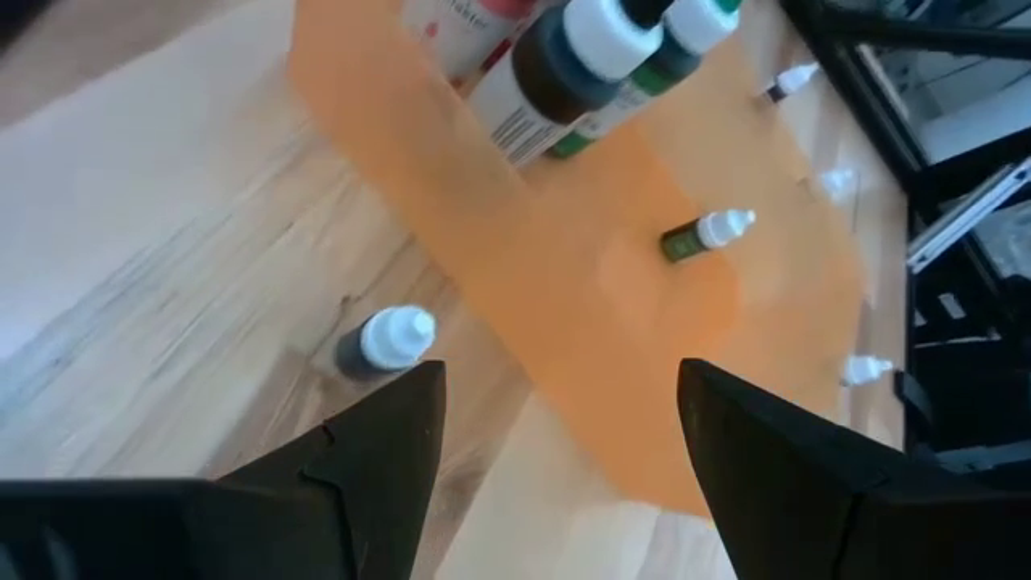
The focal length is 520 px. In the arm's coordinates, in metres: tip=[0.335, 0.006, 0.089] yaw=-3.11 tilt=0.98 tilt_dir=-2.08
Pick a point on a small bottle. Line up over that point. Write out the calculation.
Small bottle: pixel (389, 343)
Spot straight below the gripper: (379, 446)
Offset right in the image: about -0.017 m
Offset up in the image: about 0.023 m
Image right, in the arm's axes = (cos(yaw), sin(yaw)) = (cos(-3.11), sin(-3.11)) = (-1.000, -0.032)
Image up, in the arm's axes = (-sin(yaw), cos(yaw)) = (0.032, -1.000)
Move = offset right * image right + offset up * image up = -0.017 * (-1.000, -0.032) + 0.023 * (0.032, -1.000) = (0.018, -0.022) m
Goal = tip + move = (0.335, 0.006) + (0.018, -0.022) = (0.353, -0.016) m
Length of the move = sqrt(0.018^2 + (-0.022)^2) = 0.028 m
Lined up before moving (within 0.02 m)? 0.028 >= 0.02, so no
